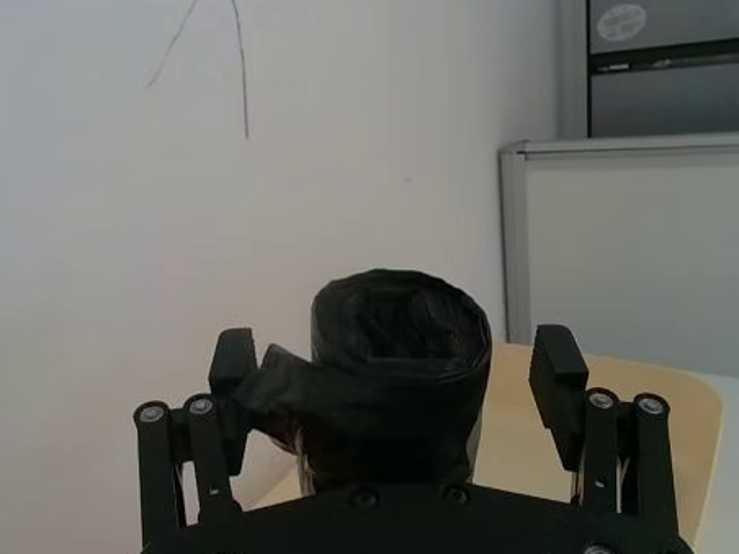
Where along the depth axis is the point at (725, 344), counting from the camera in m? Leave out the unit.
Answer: 0.645
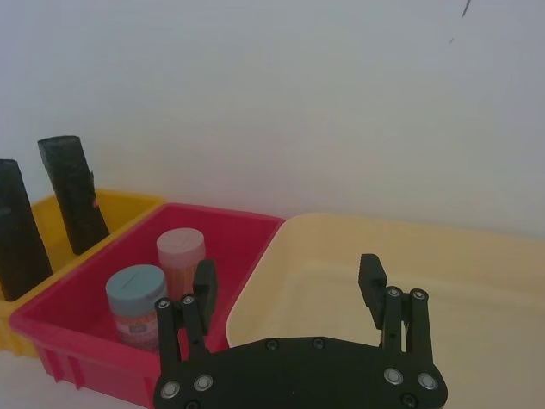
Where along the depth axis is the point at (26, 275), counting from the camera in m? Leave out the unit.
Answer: 0.341
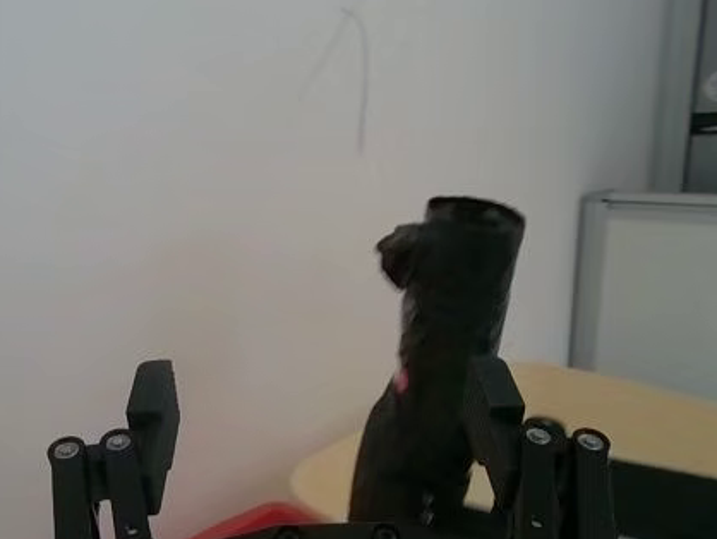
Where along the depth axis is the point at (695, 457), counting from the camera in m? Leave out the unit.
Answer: 0.572
